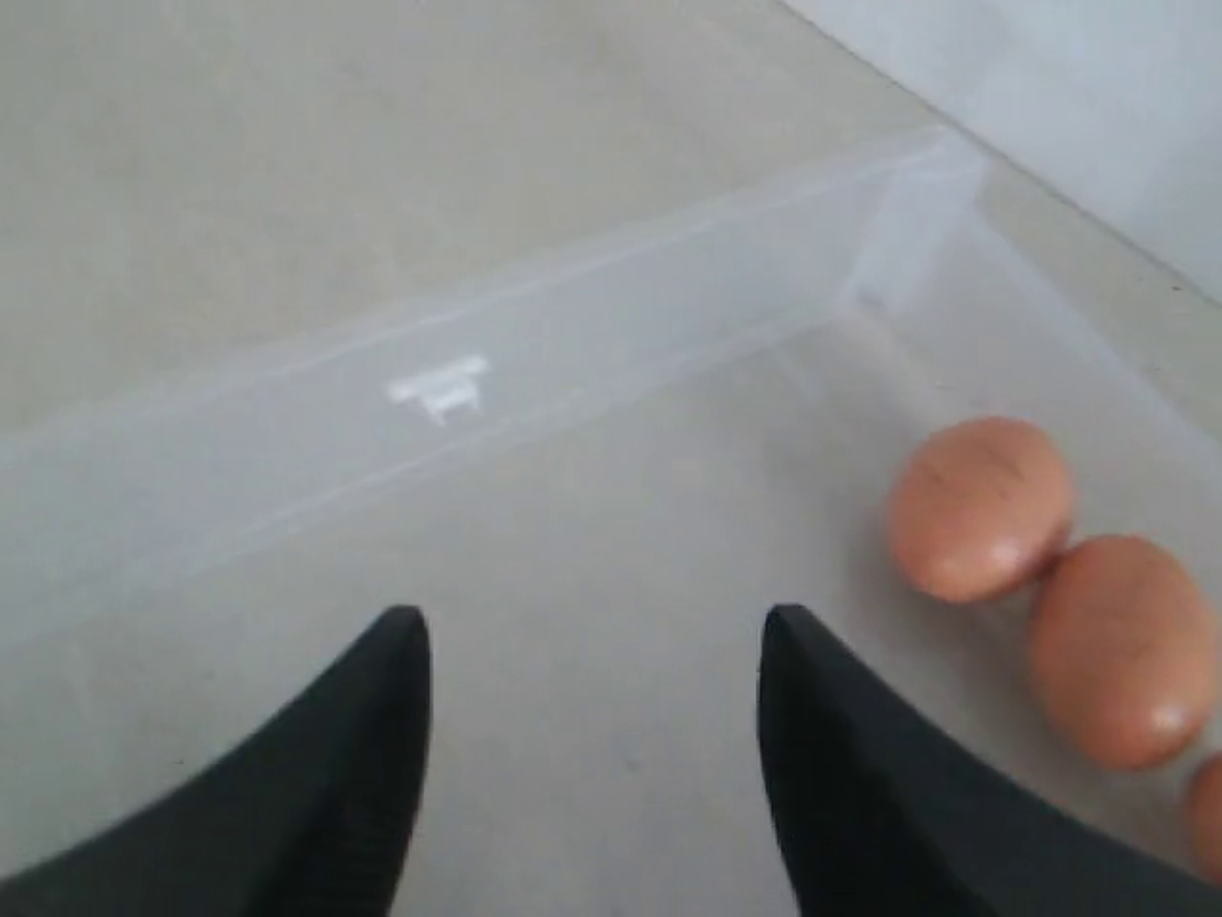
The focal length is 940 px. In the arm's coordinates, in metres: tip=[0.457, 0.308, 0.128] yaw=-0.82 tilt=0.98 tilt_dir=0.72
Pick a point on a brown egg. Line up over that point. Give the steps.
Brown egg: pixel (1121, 635)
Going straight down, the gripper lands at: (561, 876)
Error right in the picture ≈ 0.129 m
Error up in the picture ≈ 0.048 m
Picture right, in the arm's axes = (cos(yaw), sin(yaw)) = (cos(-0.82), sin(-0.82)) = (0.682, -0.731)
Picture up, in the arm's axes = (-sin(yaw), cos(yaw)) = (0.731, 0.682)
Move = error right × picture right + error up × picture up = 0.129 × (0.682, -0.731) + 0.048 × (0.731, 0.682) = (0.123, -0.062) m
Goal = tip + move = (0.457, 0.308) + (0.123, -0.062) = (0.580, 0.246) m
Length of the move = √(0.123² + (-0.062)²) = 0.138 m
Already lined up (within 0.02 m)? 0.138 ≥ 0.02, so no
